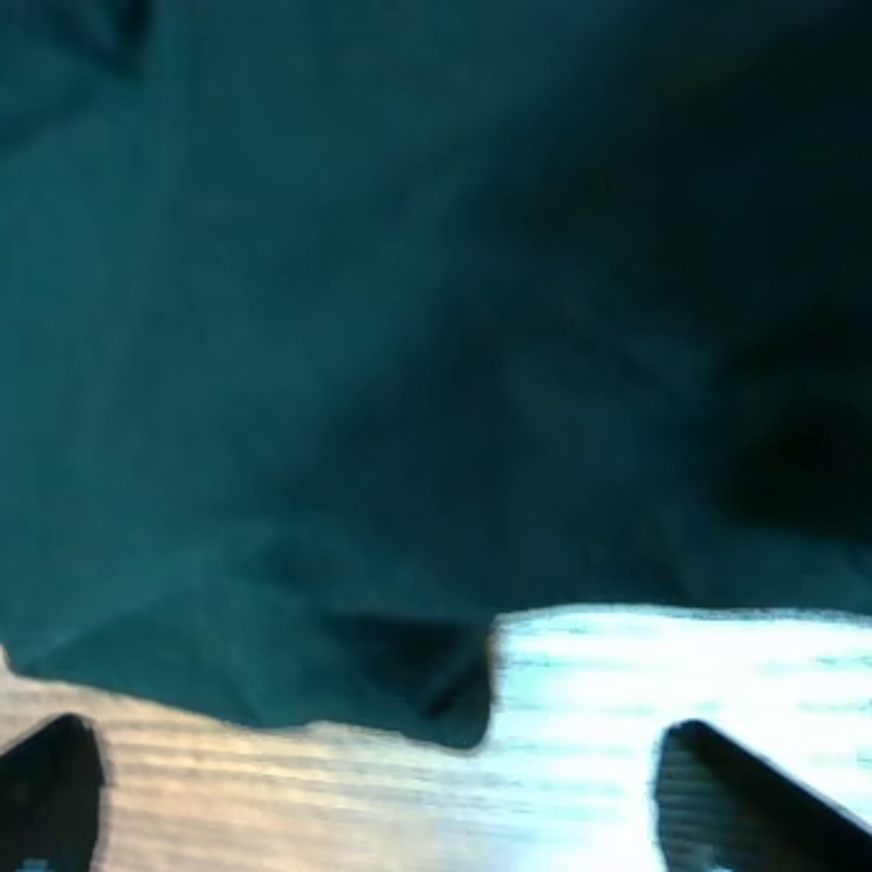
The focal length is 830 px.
1. What side-to-side motion aligns the claw with the dark fabric seen at x=427, y=316 in m? Tell me briefly.
For the dark fabric seen at x=427, y=316: 0.007 m right.
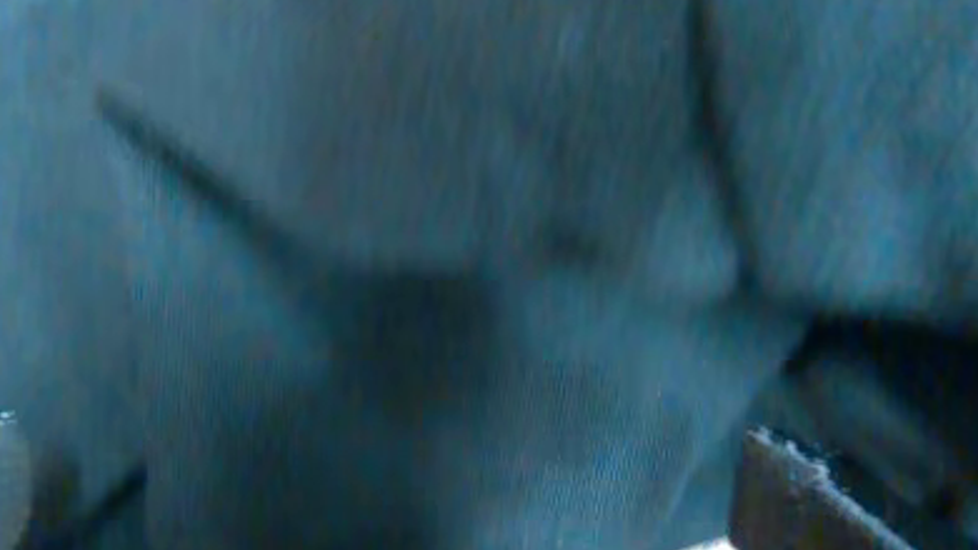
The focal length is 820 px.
2. What side-to-side motion aligns the claw with the dark fabric seen at x=336, y=108 in m? Tell me briefly.
For the dark fabric seen at x=336, y=108: 0.009 m left.
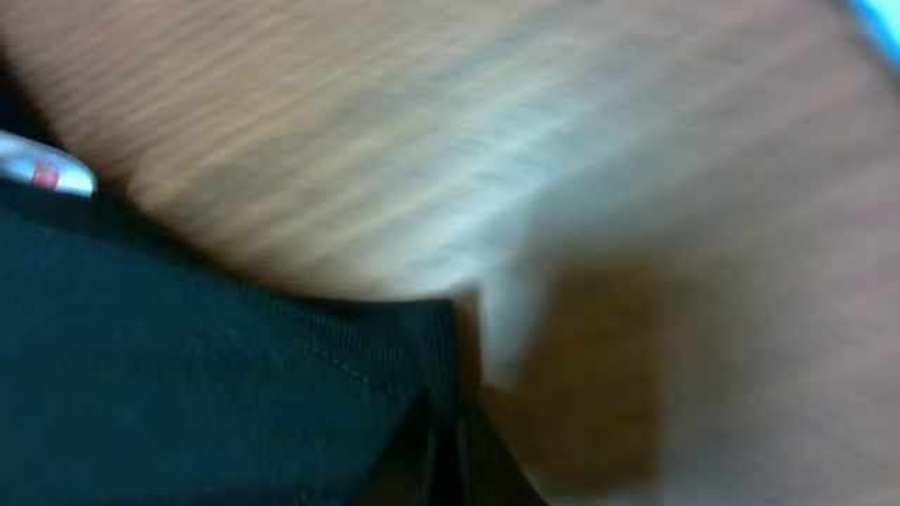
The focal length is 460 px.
3. What side-to-side motion aligns the claw with the dark fabric seen at x=201, y=388 in m? Tell me briefly.
For the dark fabric seen at x=201, y=388: 0.065 m left.
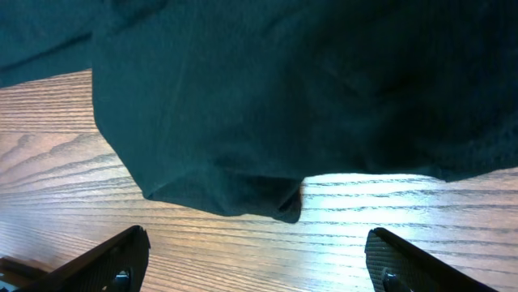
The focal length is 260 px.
4. What side-to-side motion aligns the claw with the dark fabric seen at x=263, y=93 in m? Tell me briefly.
For the dark fabric seen at x=263, y=93: 0.003 m right.
